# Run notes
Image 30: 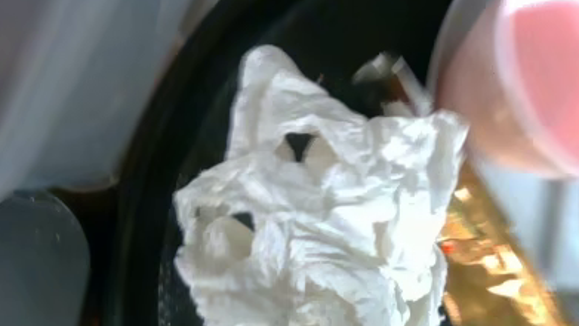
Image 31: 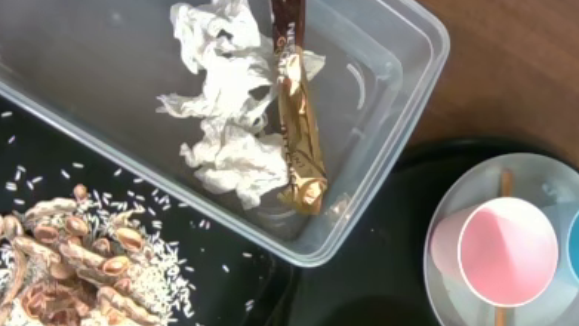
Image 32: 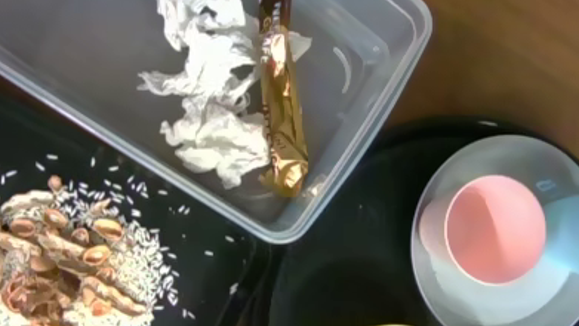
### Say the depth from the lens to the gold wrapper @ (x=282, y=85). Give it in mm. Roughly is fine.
About 356 mm from the camera.

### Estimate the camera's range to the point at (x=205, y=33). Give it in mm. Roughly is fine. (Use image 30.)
The depth is 184 mm.

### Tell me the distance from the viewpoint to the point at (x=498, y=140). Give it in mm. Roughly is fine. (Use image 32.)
I'd estimate 396 mm.

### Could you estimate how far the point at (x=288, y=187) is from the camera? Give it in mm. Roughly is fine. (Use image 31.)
It's 367 mm away.

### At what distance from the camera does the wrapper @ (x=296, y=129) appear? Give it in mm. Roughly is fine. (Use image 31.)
It's roughly 357 mm from the lens.

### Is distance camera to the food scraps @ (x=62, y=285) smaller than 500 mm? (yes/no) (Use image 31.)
Yes

